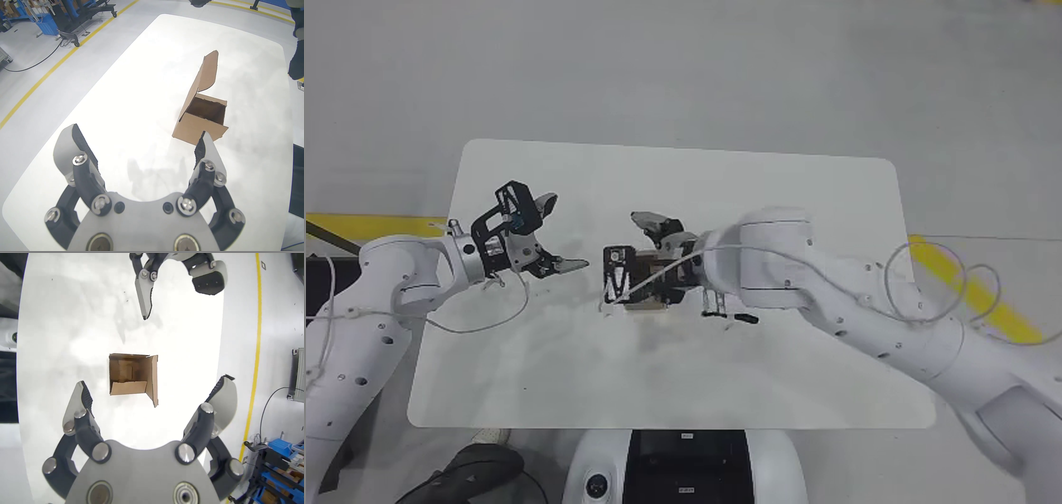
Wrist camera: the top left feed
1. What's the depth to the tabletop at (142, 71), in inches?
The tabletop at (142, 71) sits about 15.1in away.
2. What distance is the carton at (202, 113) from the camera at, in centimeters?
Maybe 24.5cm.
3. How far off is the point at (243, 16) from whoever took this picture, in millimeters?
That's 1640mm.
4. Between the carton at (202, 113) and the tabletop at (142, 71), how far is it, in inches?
The distance is about 9.8in.
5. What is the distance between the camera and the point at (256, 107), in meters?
That's 0.305m.
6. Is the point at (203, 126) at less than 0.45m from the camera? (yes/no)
yes
